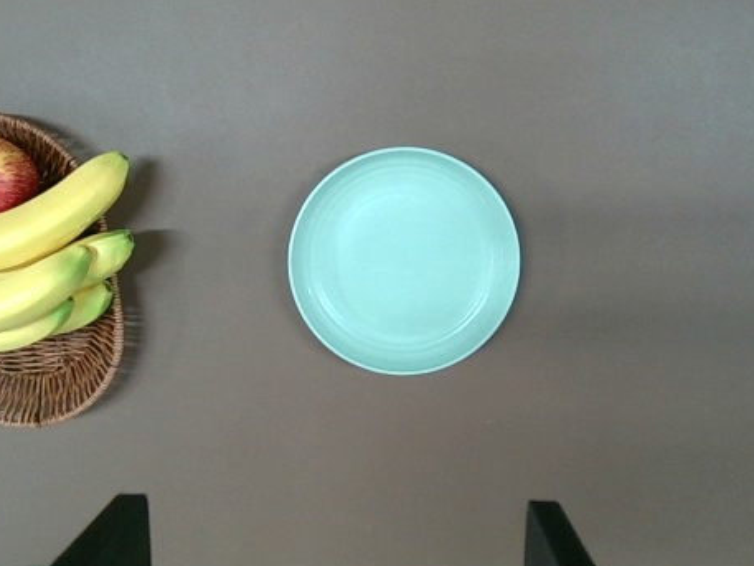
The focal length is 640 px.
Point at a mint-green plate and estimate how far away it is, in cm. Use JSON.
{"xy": [405, 253], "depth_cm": 56.9}
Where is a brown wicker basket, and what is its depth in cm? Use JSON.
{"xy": [38, 385], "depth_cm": 59.5}
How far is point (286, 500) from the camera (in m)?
0.633
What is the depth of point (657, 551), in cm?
63.8
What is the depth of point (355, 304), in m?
0.580
